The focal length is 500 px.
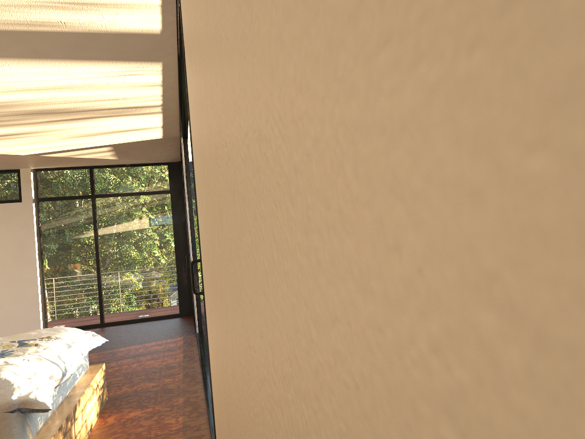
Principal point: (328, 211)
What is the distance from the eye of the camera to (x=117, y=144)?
6.01 metres

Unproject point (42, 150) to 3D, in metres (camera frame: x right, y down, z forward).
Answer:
(-3.08, -0.66, 5.46)

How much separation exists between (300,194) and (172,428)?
3.22 meters

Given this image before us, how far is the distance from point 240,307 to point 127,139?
5956 mm

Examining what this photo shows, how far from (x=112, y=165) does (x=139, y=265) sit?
1624 mm

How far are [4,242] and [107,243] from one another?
1381 mm

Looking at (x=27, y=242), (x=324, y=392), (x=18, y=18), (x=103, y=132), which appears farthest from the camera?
(x=27, y=242)

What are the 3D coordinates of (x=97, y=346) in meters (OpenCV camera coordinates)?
(-1.67, 0.97, 3.65)

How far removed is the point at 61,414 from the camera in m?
2.60

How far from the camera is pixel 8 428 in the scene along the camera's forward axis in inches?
82.7

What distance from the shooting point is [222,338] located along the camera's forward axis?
778 millimetres

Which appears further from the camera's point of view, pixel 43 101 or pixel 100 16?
pixel 43 101

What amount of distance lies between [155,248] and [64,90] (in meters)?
4.47

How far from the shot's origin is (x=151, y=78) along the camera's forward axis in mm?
4068

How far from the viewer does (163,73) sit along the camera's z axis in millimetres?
4029

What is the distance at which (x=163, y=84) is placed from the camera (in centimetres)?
430

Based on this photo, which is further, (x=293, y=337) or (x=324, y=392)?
(x=293, y=337)

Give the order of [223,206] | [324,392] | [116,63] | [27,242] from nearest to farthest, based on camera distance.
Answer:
[324,392] < [223,206] < [116,63] < [27,242]

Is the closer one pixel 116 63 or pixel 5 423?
pixel 5 423

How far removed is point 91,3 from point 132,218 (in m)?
5.67

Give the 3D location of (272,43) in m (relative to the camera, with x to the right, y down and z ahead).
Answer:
(-0.03, -0.08, 0.23)

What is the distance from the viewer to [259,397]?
0.39 m

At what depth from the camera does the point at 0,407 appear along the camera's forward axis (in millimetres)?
2098
